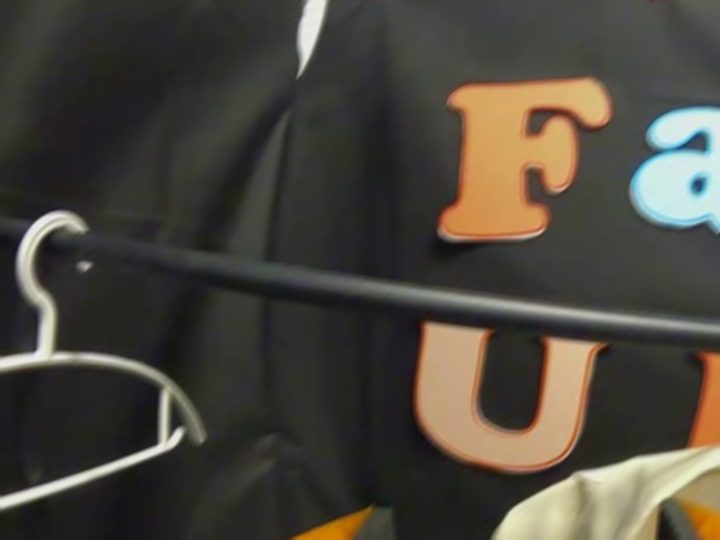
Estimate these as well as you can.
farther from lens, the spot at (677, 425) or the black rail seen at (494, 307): The spot at (677, 425)
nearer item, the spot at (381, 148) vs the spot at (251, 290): The spot at (251, 290)
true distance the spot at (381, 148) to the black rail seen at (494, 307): 81.7 cm
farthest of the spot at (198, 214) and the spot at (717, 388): The spot at (198, 214)
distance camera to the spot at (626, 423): 70.1 cm
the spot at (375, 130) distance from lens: 104.3 cm
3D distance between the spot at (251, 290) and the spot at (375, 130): 82.1 cm
